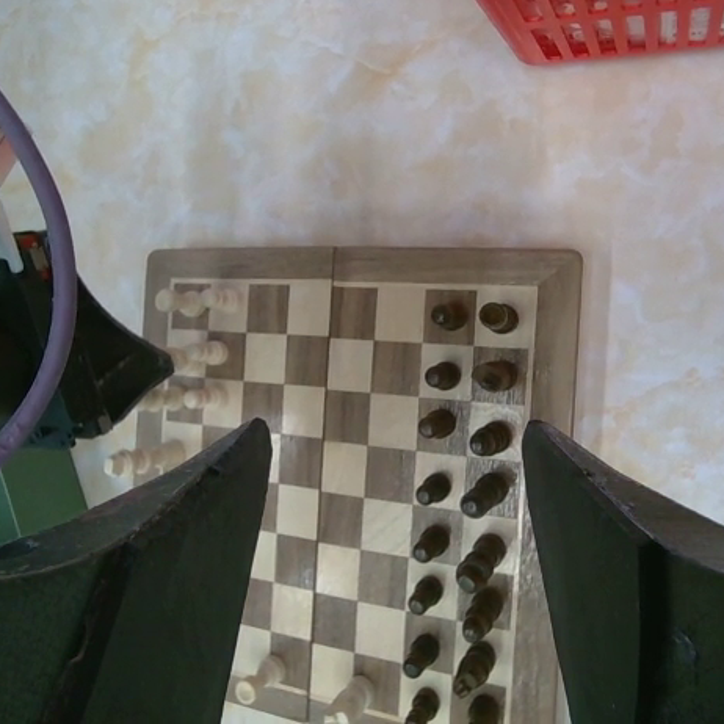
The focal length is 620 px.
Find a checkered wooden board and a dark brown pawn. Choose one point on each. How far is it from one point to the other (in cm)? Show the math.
Checkered wooden board: at (334, 340), depth ~ 36.7 cm
Dark brown pawn: at (428, 591), depth ~ 33.5 cm
Difference across the image ~ 14.8 cm
Depth difference = 36.7 - 33.5 = 3.2 cm
Total distance = sqrt(difference across the image**2 + depth difference**2) = sqrt(14.8**2 + 3.2**2) = 15.1 cm
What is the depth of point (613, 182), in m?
0.342
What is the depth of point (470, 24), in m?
0.371
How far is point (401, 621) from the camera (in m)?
0.350
